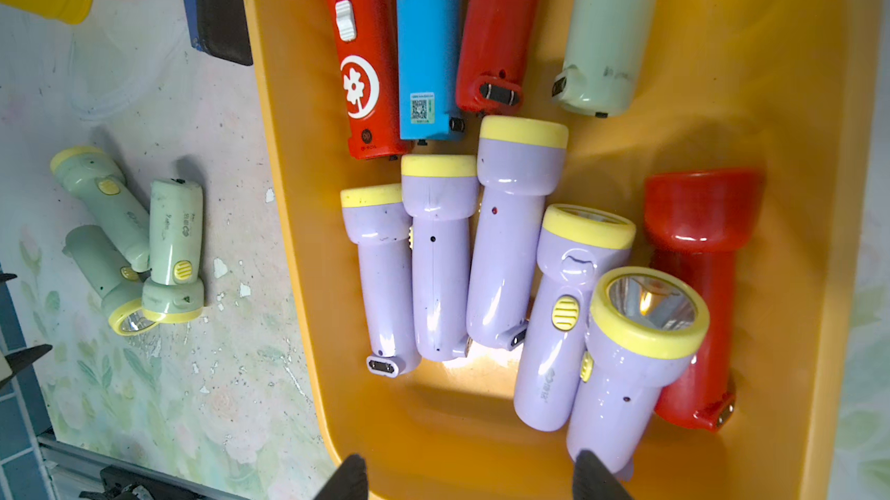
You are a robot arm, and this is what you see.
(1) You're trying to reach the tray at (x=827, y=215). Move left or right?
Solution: Right!
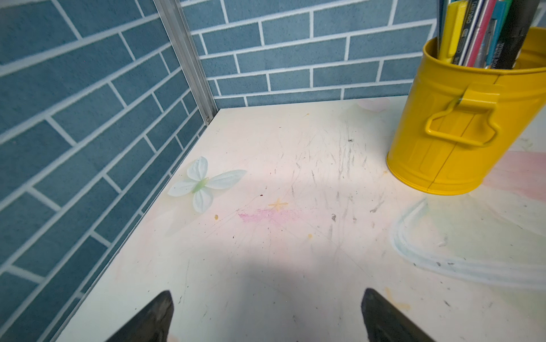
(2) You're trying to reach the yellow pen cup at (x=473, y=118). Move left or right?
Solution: Right!
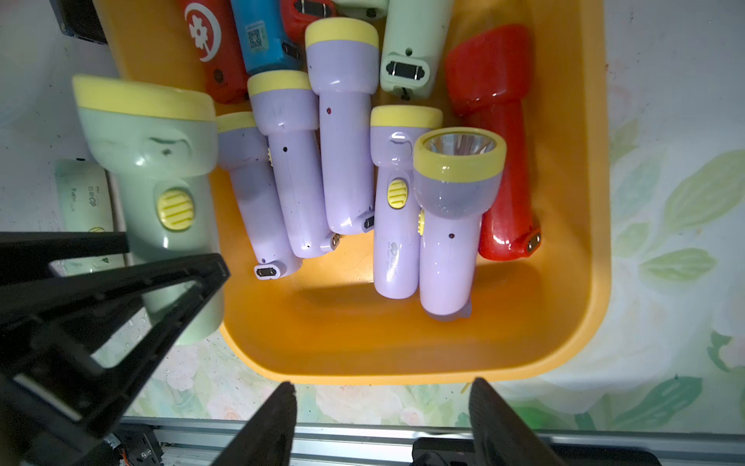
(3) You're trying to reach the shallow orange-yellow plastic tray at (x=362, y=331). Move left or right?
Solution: Left!
